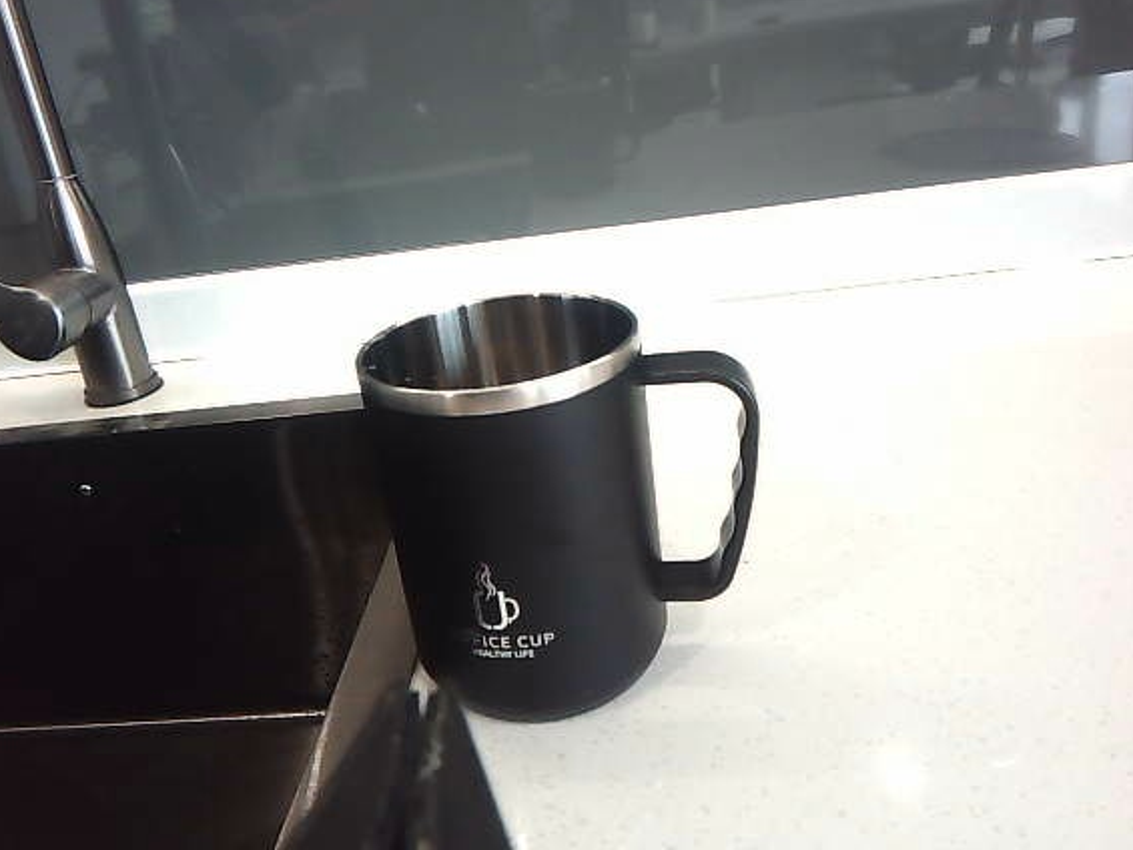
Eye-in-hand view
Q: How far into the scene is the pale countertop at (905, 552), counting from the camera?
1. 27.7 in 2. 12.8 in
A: 2.
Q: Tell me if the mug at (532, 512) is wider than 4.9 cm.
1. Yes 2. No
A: 1.
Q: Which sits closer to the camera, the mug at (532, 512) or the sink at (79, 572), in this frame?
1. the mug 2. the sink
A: 1.
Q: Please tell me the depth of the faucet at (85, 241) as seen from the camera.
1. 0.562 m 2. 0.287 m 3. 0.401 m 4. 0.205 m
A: 1.
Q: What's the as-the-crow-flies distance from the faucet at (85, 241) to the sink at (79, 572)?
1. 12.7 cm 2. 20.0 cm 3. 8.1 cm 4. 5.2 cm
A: 2.
